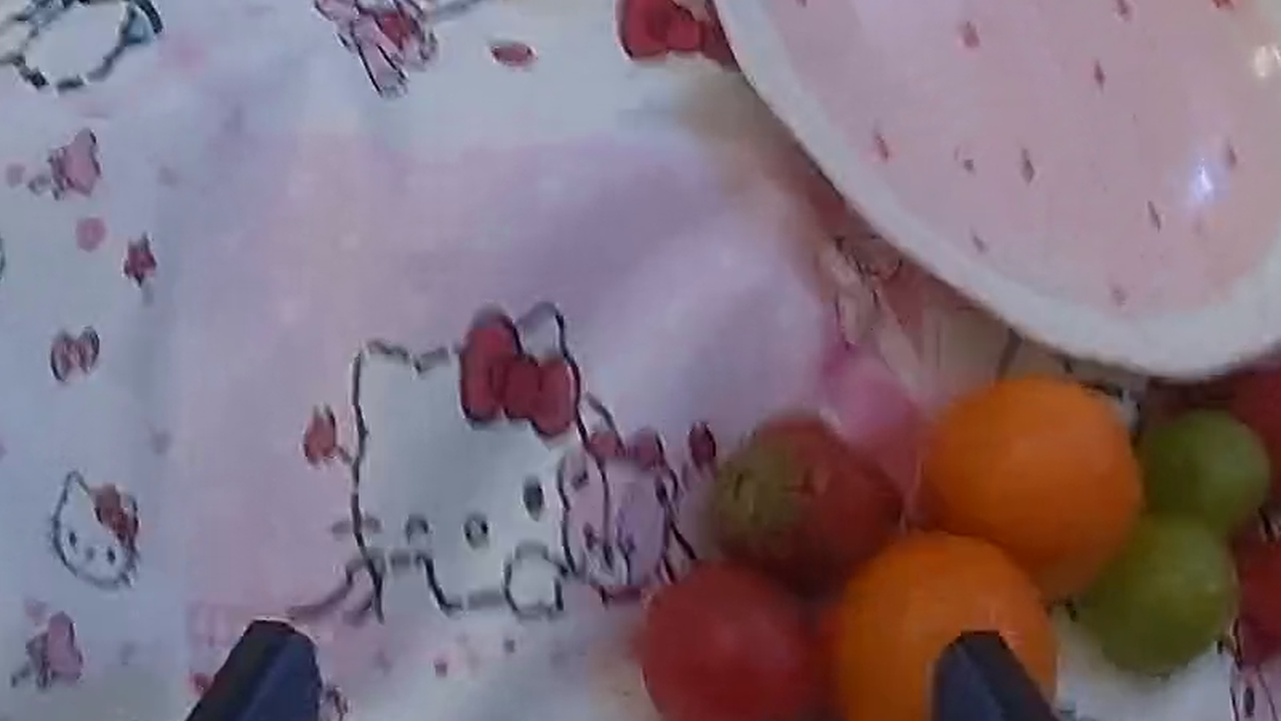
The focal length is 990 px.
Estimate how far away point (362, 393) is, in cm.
16.0
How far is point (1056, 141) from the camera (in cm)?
22.4
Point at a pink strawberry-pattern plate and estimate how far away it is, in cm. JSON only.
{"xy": [1278, 314], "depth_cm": 19.7}
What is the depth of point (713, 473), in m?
0.178
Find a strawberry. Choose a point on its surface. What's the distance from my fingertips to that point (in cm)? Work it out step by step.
Where the fingertips would meet: pixel (620, 640), depth ≈ 13.1 cm
Strawberry: pixel (799, 494), depth ≈ 16.2 cm
Ahead = object depth - fingertip depth = 16.2 - 13.1 = 3.1 cm
Right of the fingertips ≈ 3.0 cm
Down from the fingertips ≈ -1.6 cm
Straight-line distance = √(ahead² + right² + down²) = √(3.1² + 3.0² + (-1.6)²) = 4.6 cm
